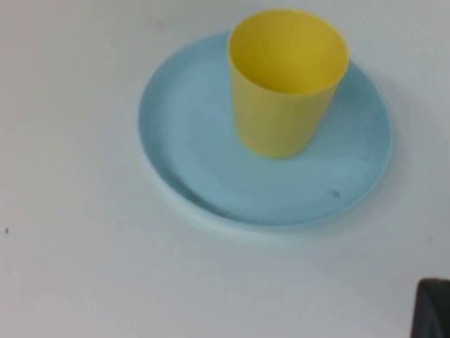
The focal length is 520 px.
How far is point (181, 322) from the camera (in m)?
0.304
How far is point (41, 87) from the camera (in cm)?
38.6
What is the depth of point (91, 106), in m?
0.380
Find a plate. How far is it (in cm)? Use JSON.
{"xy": [192, 147], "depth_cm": 36.5}
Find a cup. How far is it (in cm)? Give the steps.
Position in the image: (288, 57)
Endpoints: (288, 9), (288, 156)
Apparent span = 156 - 9 = 147 px
Physical span ≈ 9.6 cm
Depth = focal length * physical span / apparent span = 520 * 9.6 / 147 = 34.0 cm
